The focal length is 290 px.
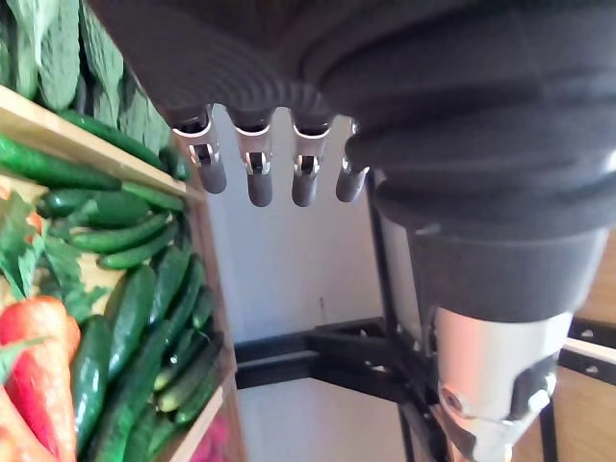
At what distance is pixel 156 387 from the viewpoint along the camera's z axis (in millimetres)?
366

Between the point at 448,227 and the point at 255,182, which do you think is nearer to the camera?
the point at 448,227

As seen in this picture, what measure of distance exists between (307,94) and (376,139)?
0.079ft

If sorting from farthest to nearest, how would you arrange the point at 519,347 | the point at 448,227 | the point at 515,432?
the point at 515,432 > the point at 519,347 > the point at 448,227

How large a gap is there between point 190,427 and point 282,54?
0.479 metres

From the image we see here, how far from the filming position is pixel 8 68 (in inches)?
9.06

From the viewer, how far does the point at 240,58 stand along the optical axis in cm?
6.5

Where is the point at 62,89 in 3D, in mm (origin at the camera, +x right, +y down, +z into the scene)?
(-244, -146, 278)

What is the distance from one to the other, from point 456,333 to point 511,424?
2.35 inches

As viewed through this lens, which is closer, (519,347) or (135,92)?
(519,347)

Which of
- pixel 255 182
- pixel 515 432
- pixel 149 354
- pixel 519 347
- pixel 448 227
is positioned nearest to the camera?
pixel 448 227

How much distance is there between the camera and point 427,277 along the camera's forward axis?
8.5cm

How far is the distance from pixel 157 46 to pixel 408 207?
67 mm

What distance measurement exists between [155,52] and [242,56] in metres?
0.021

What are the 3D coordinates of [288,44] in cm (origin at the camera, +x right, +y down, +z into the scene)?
(-0.6, -3.9, 5.8)

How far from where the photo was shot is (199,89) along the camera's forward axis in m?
0.078

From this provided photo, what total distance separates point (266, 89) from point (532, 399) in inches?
5.86

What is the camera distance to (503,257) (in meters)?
0.065

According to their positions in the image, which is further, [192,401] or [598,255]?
[192,401]

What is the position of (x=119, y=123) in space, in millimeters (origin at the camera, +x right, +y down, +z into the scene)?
(-245, -147, 364)

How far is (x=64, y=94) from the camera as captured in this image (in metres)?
0.279

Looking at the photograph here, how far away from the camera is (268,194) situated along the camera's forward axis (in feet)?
0.703

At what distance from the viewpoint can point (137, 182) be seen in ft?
1.324
